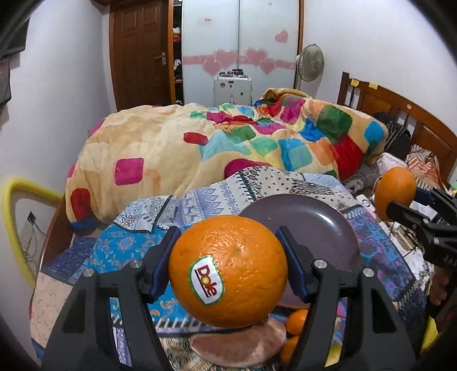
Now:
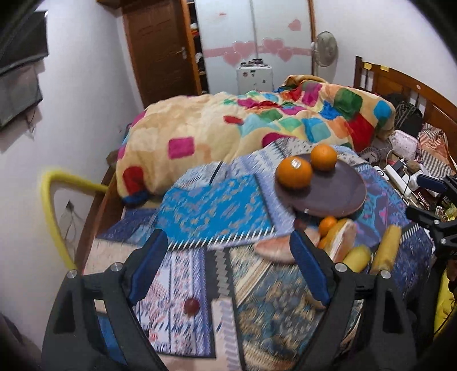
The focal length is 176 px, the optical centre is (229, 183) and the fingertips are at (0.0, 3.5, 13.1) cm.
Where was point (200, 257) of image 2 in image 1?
[124, 342]
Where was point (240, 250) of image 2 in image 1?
[173, 341]
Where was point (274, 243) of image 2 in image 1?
[218, 341]
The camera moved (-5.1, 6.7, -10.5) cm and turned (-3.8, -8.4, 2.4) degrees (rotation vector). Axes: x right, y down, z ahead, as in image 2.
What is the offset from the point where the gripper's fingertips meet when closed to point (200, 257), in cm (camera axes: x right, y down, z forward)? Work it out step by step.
Match in image 1: (124, 342)
Lens distortion: too large to triangulate
Depth ≈ 24.8 cm
Right of the camera ≈ -4.4 cm
Down from the camera ≈ 11.2 cm
Offset = (right, down, depth) − fingertips = (-4.4, 11.2, 24.8) − (0.0, 3.5, 13.1) = (-4.4, 7.7, 11.7) cm
Between the fingers? no
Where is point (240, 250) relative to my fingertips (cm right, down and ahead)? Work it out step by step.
Match in image 1: (173, 341)
Lens distortion: too large to triangulate
Depth ≈ 24.9 cm
Right of the camera ≈ 1.7 cm
Down from the camera ≈ 9.9 cm
Offset = (right, down, depth) − fingertips = (1.7, 9.9, 24.9) − (0.0, 3.5, 13.1) = (1.7, 6.4, 11.8) cm
Between the fingers? no
